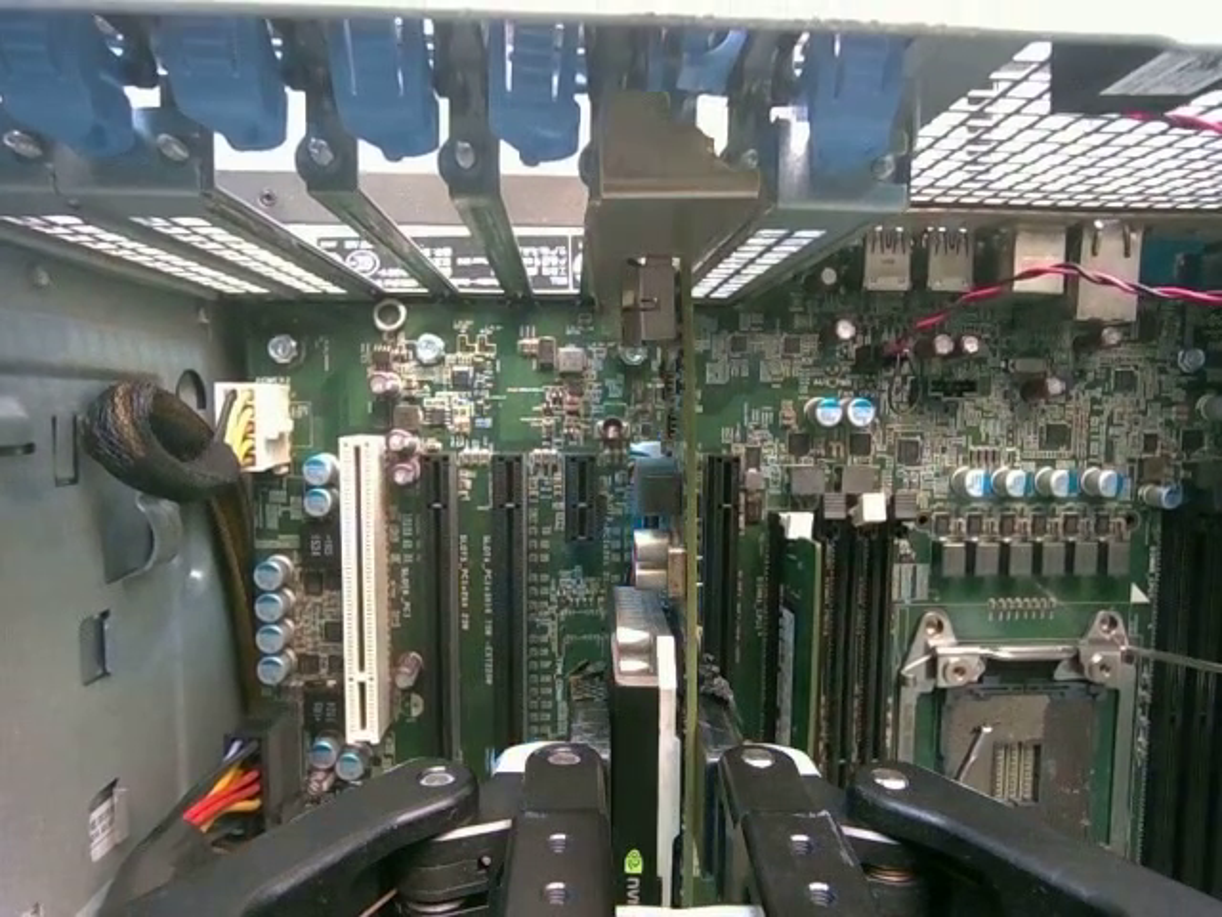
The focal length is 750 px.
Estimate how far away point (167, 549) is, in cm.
17.6
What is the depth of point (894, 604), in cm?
22.9
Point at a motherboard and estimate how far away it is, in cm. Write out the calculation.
Location: (927, 553)
Endpoints: (257, 508), (1156, 572)
Span in pixels = √((1156 - 257)² + (572 - 508)²) = 901 px
Physical span ≈ 27.4 cm
Depth = focal length · physical span / span in pixels = 750 · 27.4 / 901 = 22.8 cm
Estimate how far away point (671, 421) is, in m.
0.22
